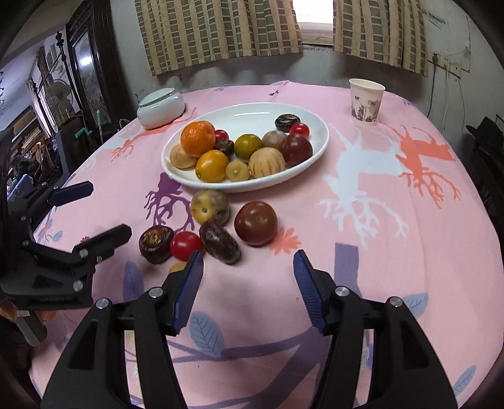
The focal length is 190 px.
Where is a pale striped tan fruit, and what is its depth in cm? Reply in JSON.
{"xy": [266, 163], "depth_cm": 20.6}
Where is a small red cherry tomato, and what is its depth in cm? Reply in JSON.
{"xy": [299, 129], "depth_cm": 26.6}
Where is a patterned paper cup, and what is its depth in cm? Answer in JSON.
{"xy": [365, 100], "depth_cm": 26.5}
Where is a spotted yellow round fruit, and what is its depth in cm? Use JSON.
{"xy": [209, 206], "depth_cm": 18.9}
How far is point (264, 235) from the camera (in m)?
0.166
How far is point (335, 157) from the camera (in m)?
0.251
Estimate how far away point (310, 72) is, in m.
0.778
